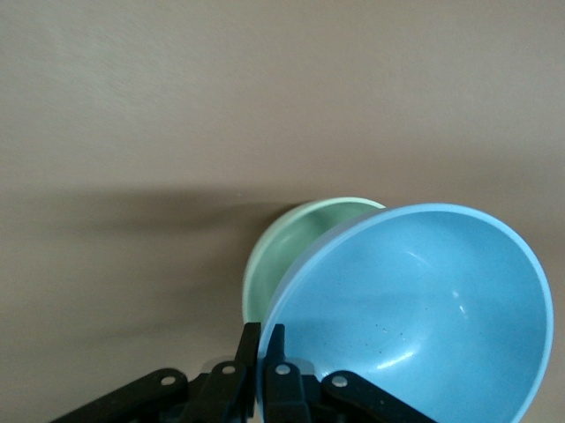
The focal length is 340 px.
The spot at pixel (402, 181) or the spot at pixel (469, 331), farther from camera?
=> spot at pixel (402, 181)
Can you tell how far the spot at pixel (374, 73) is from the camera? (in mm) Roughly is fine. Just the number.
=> 267
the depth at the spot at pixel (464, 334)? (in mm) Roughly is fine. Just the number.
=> 164
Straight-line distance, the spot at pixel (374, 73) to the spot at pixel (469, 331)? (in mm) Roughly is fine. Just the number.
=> 198
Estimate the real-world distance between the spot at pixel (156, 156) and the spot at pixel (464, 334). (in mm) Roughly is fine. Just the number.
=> 206
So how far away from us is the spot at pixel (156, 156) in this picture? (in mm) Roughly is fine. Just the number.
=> 225
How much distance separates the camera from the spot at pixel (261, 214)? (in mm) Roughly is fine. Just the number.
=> 260
